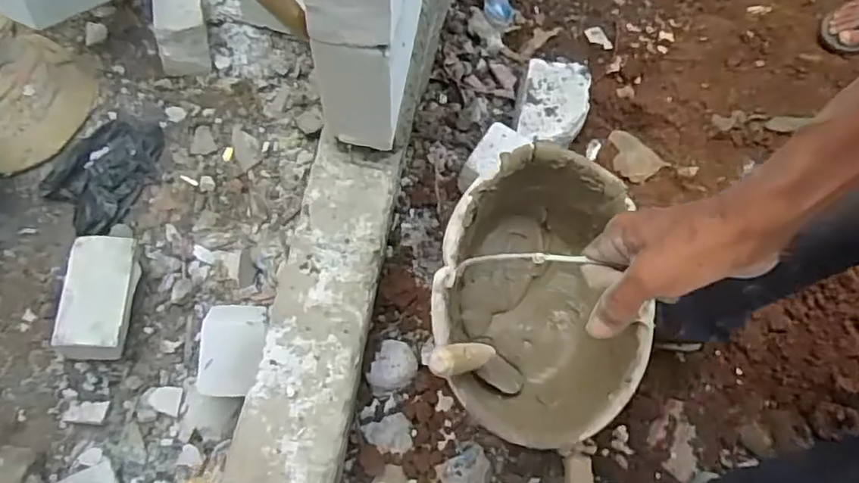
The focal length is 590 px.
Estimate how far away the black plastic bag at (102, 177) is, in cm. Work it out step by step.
Edges: (162, 131), (73, 221)
True size: about 26.0 cm
Apparent size = sqrt((162 - 73)^2 + (221 - 131)^2) = 127 px
Depth = focal length * true size / apparent size = 590 * 26.0 / 127 = 120.8 cm
